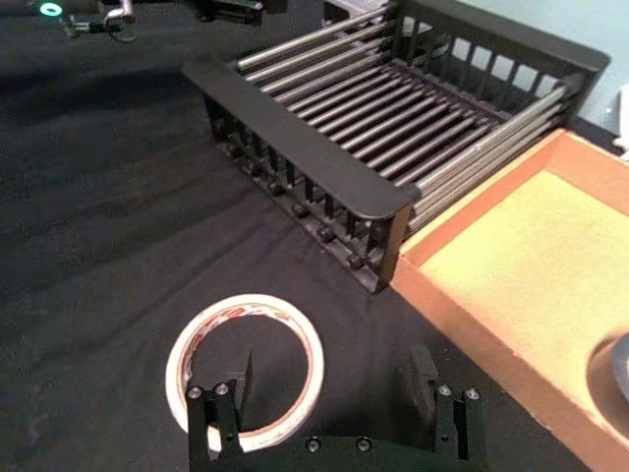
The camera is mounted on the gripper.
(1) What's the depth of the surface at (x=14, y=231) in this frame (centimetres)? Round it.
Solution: 31cm
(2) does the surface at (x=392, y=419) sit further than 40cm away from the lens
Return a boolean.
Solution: false
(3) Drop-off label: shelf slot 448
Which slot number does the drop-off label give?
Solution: Slot 448
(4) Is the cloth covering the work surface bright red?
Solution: No, it's black.
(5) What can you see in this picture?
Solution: A black gripper reaches over a dark cloth toward a white ring of tape, with a black rack with metal bars and an open tan box nearby.
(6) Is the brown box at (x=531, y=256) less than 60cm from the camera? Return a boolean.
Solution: true
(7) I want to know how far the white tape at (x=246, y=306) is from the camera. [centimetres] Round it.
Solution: 26cm
